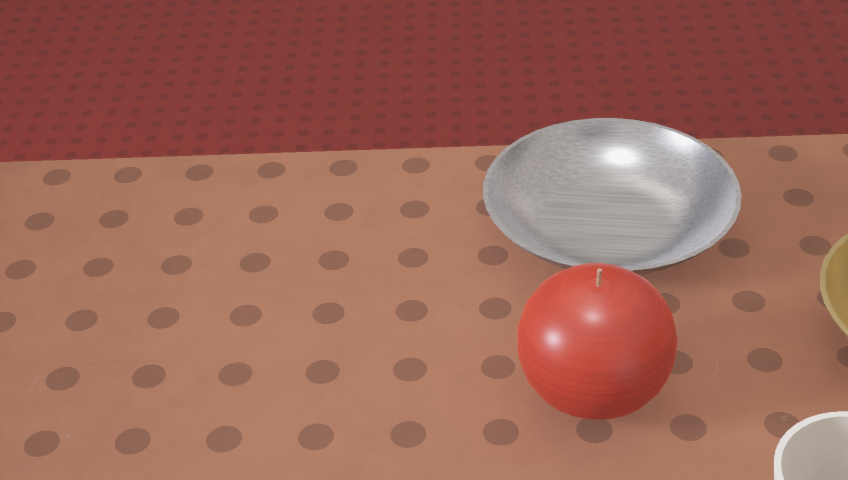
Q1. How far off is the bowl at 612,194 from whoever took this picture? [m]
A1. 0.852 m.

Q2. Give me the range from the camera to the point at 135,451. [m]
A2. 0.702 m.

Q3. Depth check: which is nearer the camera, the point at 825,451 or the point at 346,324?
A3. The point at 825,451.

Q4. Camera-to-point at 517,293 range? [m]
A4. 0.787 m.

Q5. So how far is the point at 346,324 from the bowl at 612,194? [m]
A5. 0.202 m.

